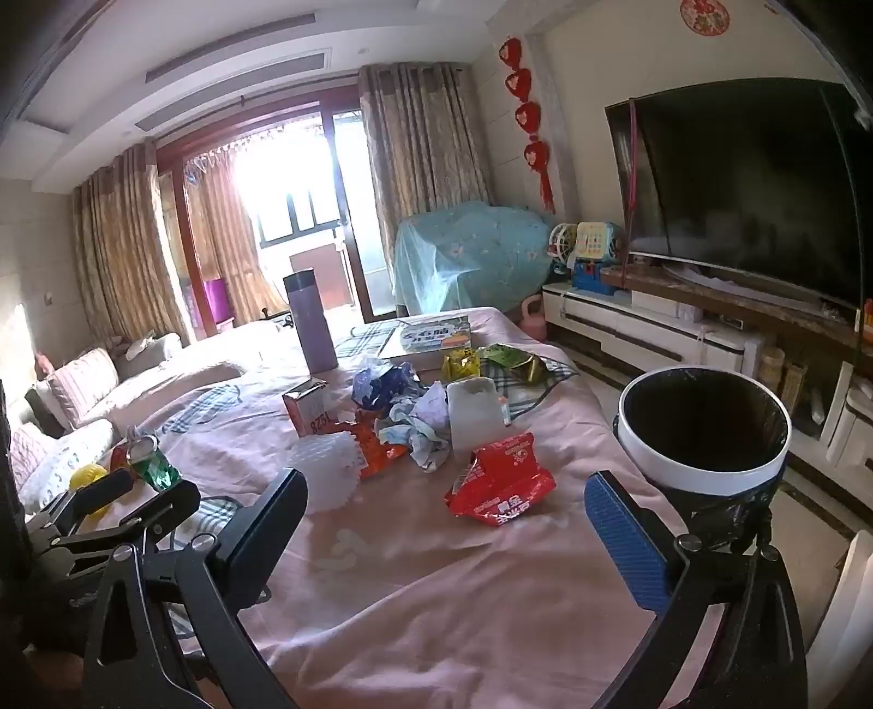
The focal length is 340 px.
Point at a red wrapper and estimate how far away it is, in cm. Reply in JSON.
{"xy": [504, 481], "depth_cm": 23.8}
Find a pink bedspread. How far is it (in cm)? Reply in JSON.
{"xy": [398, 604], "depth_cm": 19.1}
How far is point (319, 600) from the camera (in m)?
0.203
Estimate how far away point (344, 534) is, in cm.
26.8
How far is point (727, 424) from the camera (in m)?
0.300
